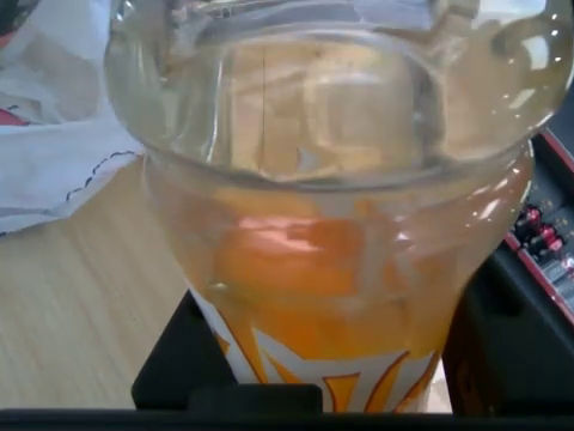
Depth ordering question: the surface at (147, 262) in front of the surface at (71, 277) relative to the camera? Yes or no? No
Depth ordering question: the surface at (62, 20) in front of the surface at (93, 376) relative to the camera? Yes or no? No
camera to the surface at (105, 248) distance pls 33.0 centimeters
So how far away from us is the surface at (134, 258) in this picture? 35.0 centimeters
